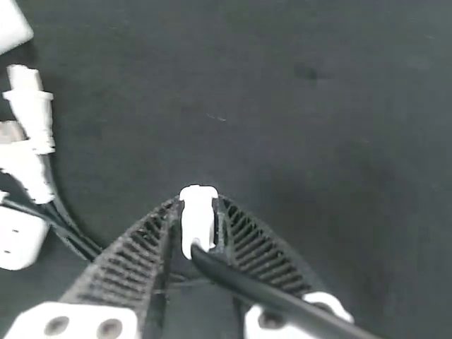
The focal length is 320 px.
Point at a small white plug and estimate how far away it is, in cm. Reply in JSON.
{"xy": [30, 102], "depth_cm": 19.7}
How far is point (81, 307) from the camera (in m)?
0.08
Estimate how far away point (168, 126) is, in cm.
22.2
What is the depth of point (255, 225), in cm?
11.1
